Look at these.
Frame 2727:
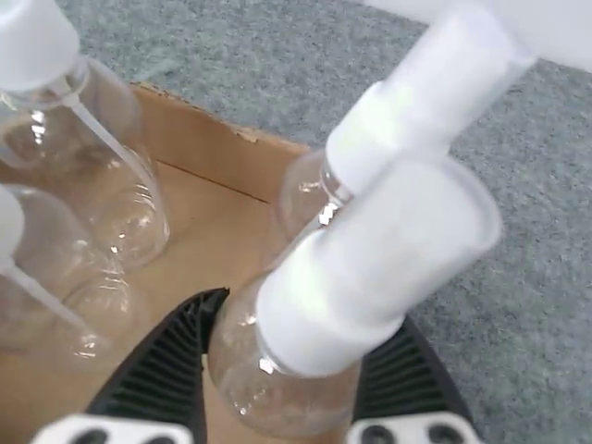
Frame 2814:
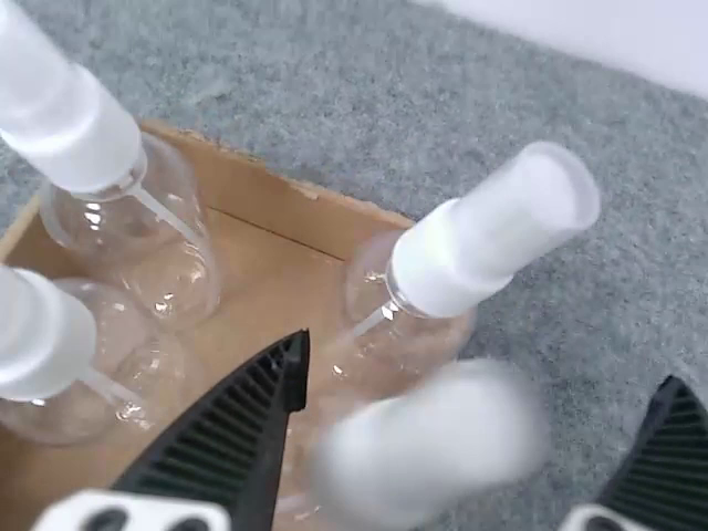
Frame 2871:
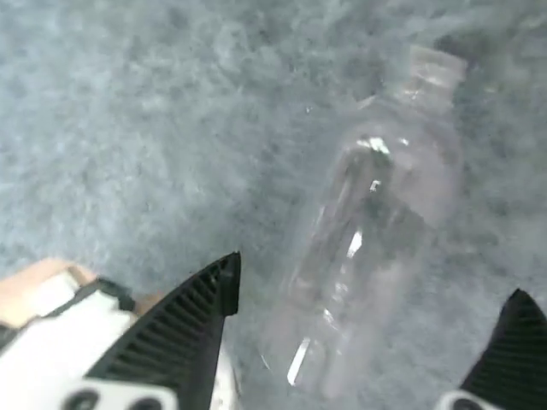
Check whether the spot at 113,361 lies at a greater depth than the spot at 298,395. No
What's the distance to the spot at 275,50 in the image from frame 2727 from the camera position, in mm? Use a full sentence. The distance from the camera to the spot at 275,50 in the image from frame 2727 is 375 mm.
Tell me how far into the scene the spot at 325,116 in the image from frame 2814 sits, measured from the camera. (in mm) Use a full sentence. The distance between the lens and the spot at 325,116 in the image from frame 2814 is 376 mm.
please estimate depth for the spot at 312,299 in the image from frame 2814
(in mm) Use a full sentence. The spot at 312,299 in the image from frame 2814 is at a depth of 299 mm.
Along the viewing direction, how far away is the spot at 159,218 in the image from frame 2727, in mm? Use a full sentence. The distance between the lens and the spot at 159,218 in the image from frame 2727 is 256 mm.
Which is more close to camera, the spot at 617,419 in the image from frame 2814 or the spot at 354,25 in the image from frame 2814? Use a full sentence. Between the spot at 617,419 in the image from frame 2814 and the spot at 354,25 in the image from frame 2814, the one closer to the camera is the spot at 617,419 in the image from frame 2814.
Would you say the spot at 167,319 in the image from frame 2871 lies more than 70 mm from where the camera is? Yes
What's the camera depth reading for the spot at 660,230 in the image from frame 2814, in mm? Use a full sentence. From the lens, the spot at 660,230 in the image from frame 2814 is about 354 mm away.
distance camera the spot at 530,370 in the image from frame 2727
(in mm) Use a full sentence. The spot at 530,370 in the image from frame 2727 lies at roughly 265 mm from the camera.
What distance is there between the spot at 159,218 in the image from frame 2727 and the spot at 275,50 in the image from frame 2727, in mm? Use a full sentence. The spot at 159,218 in the image from frame 2727 and the spot at 275,50 in the image from frame 2727 are 203 mm apart.
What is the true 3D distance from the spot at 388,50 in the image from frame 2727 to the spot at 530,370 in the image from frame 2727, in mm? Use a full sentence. The estimated distance from the spot at 530,370 in the image from frame 2727 to the spot at 388,50 in the image from frame 2727 is 288 mm.
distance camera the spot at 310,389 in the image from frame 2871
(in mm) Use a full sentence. The spot at 310,389 in the image from frame 2871 is at a depth of 190 mm.
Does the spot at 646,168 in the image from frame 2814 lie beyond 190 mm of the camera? Yes
